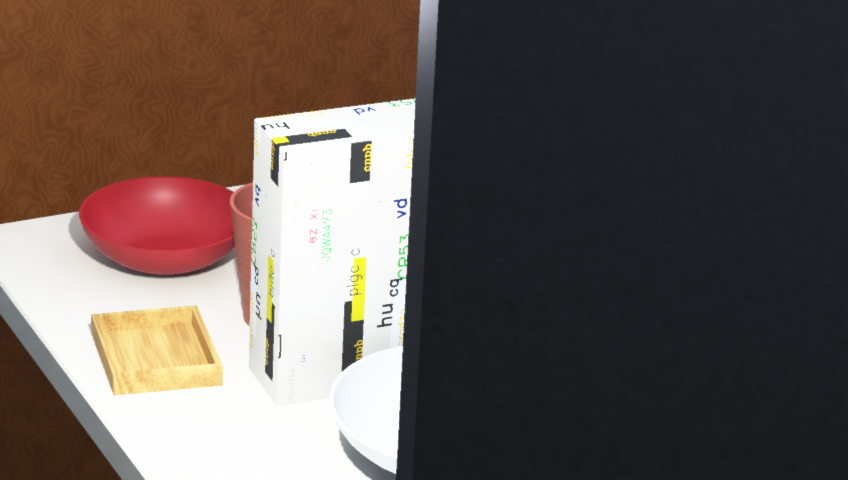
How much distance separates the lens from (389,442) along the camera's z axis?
2.10 m

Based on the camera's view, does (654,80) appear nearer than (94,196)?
Yes

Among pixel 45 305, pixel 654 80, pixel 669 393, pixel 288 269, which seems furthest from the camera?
pixel 45 305

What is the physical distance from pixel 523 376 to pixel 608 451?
0.09 m

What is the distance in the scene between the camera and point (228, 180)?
2.77 meters

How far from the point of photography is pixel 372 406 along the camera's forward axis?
2.12m

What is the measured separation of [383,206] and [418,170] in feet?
1.90

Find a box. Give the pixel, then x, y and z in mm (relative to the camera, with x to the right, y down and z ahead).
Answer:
(328, 243), at (-69, 3, 2104)

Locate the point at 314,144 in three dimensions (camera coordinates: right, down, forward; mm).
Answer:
(-78, -68, 2070)

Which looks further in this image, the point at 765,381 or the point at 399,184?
the point at 399,184

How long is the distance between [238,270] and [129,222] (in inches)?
6.85

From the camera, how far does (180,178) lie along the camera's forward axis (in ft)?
7.87

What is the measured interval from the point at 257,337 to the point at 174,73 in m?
0.58

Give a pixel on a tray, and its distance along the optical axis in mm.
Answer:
(156, 350), 2210 mm

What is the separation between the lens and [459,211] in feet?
5.05

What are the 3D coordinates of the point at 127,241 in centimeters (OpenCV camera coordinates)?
(-24.0, 0.1, 236.8)

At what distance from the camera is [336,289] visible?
212.4cm

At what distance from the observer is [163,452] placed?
208.2cm

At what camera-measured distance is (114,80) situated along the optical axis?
2.67 metres
